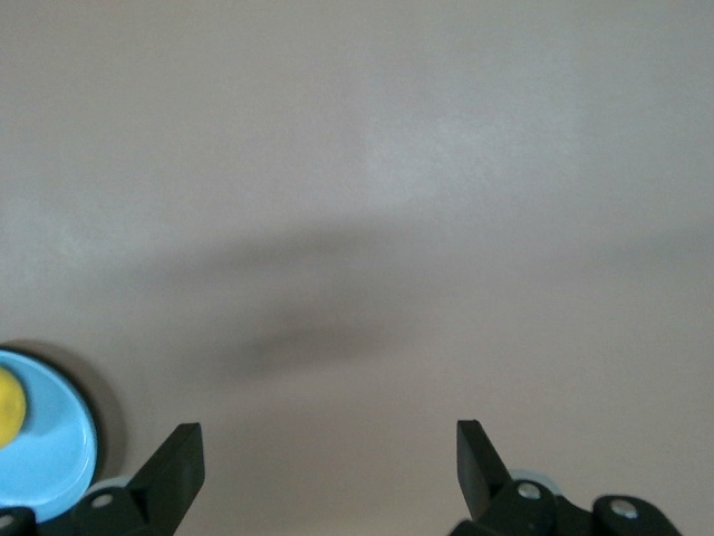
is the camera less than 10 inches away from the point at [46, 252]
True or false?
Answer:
False
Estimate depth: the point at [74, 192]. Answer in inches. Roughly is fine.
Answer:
16
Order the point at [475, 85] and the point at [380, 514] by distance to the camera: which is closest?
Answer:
point at [475, 85]
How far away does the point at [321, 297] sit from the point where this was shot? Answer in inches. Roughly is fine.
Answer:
17
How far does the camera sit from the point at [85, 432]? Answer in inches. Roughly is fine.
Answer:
17
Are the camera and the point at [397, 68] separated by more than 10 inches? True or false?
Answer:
True
